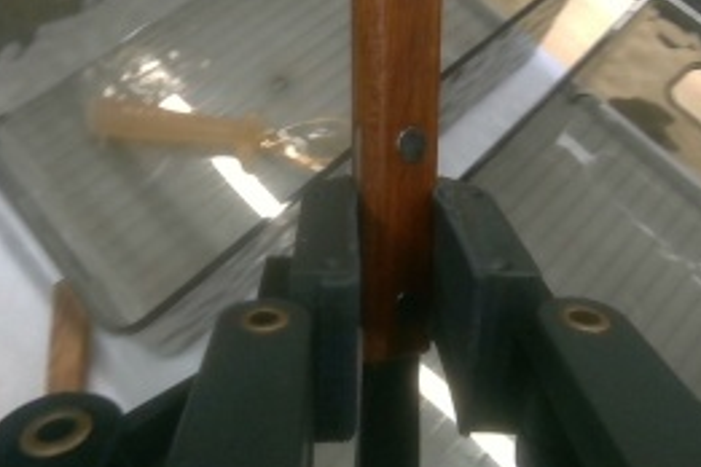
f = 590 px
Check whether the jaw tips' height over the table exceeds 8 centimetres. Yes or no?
Yes.
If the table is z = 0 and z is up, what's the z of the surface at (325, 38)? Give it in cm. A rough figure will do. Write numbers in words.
Zero centimetres.
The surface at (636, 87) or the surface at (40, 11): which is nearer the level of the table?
The surface at (636, 87).
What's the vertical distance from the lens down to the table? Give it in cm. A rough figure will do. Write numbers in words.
Twenty-six centimetres.
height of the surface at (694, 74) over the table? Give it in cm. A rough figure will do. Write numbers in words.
Five centimetres.
